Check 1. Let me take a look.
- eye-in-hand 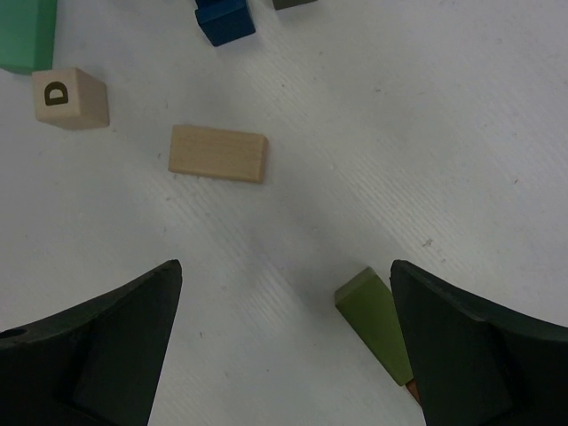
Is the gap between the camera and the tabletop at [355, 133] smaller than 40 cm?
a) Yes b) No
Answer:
a
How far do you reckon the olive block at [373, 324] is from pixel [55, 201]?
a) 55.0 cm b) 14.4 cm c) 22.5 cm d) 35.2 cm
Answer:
c
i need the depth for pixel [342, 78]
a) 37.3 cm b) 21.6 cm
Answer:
b
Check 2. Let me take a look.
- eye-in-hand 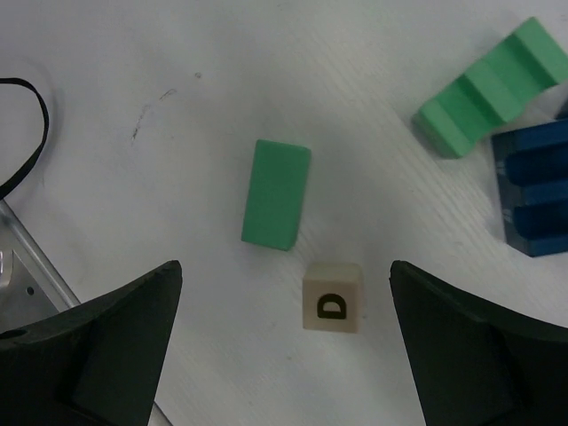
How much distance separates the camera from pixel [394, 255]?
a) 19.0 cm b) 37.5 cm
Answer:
a
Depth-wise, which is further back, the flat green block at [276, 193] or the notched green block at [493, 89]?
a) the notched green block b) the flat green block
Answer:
b
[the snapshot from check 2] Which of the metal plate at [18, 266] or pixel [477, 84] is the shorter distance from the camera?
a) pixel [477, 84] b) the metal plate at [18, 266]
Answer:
a
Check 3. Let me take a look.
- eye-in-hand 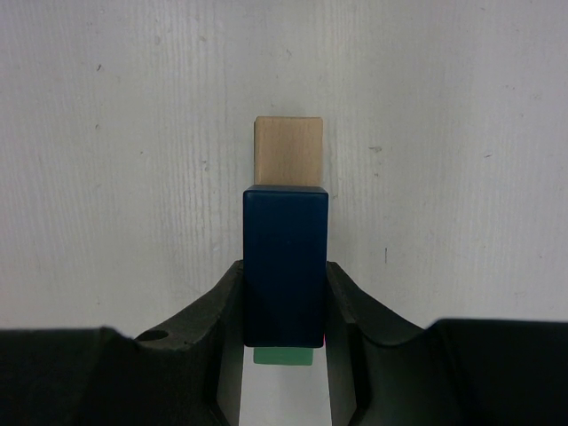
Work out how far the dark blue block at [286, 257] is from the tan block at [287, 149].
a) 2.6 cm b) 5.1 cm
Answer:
b
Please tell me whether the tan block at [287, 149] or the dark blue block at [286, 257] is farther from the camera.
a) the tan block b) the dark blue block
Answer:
a
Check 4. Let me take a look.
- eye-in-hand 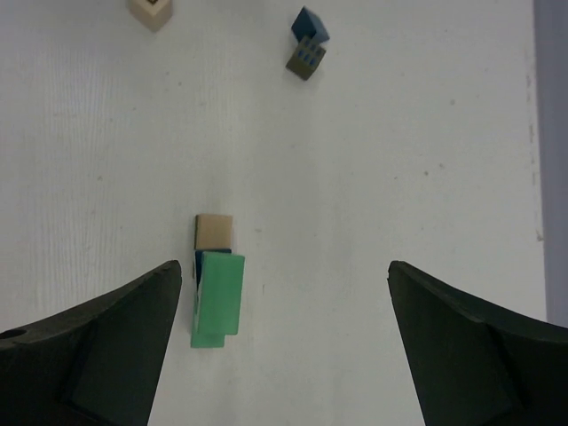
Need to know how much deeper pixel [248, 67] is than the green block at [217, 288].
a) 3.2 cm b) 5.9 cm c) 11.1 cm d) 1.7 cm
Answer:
c
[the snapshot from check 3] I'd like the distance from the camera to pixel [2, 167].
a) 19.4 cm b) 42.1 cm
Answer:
a
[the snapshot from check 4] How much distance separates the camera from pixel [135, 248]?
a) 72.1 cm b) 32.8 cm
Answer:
b
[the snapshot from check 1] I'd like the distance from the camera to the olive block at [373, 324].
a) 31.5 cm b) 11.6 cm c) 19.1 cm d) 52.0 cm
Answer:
c
